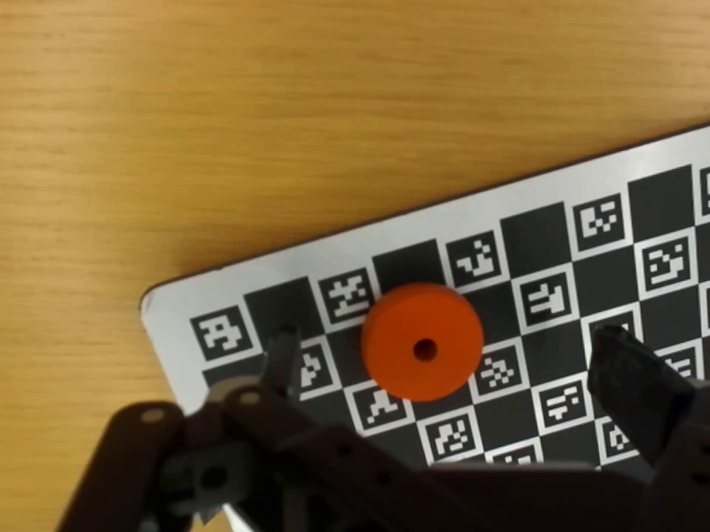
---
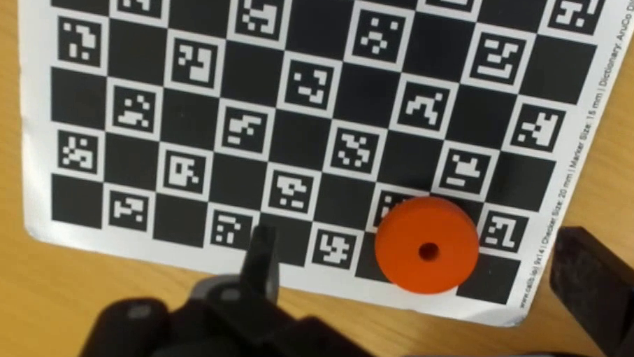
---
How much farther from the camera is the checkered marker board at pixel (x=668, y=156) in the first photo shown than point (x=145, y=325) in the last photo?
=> 61 mm.
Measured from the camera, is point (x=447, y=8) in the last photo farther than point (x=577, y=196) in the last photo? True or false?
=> False.
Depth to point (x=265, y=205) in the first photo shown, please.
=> 165 mm.
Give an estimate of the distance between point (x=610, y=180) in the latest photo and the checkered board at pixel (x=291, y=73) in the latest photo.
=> 121 mm.
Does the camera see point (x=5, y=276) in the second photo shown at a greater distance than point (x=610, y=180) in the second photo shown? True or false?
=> True.
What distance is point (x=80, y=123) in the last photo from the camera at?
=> 186 mm.
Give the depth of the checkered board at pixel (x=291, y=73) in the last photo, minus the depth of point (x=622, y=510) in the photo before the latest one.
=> 88 mm.
